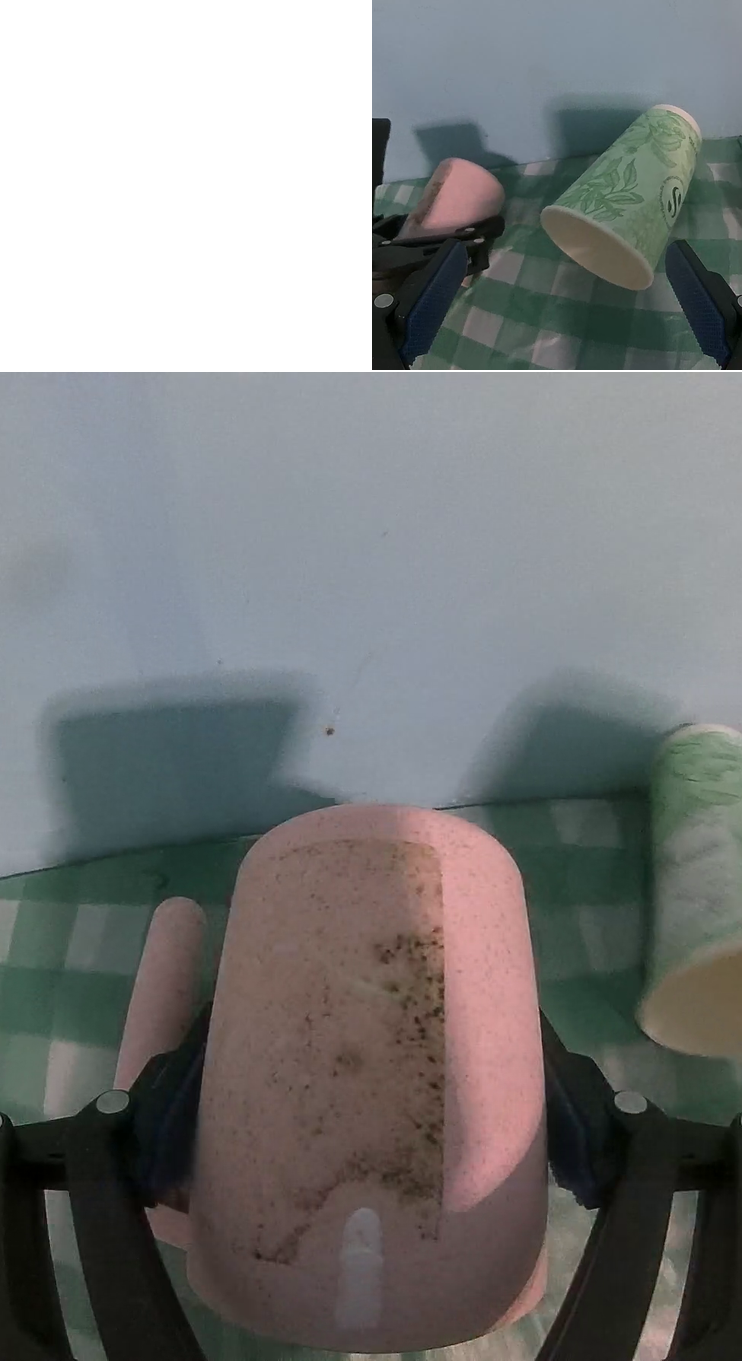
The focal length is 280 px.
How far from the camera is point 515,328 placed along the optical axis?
0.670ft

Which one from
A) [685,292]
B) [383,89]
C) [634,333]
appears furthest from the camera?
[383,89]

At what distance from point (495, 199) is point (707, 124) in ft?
0.661

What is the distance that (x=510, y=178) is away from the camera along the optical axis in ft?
0.992

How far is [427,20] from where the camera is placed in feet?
0.594

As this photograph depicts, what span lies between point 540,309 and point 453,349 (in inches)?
3.57

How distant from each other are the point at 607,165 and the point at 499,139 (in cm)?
14.9

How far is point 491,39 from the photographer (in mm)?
195

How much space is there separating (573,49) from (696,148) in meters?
0.121

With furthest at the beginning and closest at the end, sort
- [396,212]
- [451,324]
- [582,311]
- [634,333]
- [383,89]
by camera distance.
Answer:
[396,212] > [383,89] > [451,324] > [582,311] > [634,333]

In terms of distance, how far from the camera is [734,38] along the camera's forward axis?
15.9cm

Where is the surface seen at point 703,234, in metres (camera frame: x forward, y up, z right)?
(0.196, -0.040, 0.113)

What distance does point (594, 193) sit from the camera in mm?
159

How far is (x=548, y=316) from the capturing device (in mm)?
203

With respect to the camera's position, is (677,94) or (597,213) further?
(677,94)

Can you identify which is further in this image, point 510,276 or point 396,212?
point 396,212

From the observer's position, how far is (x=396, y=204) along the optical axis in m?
0.352

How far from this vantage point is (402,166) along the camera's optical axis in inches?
13.93

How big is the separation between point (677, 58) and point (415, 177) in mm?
358

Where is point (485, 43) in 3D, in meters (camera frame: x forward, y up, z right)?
(0.197, 0.111, -0.058)

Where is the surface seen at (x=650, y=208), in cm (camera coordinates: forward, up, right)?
(15.4, -1.4, 5.3)

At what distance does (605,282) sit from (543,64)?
176 mm

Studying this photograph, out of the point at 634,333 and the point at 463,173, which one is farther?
the point at 463,173
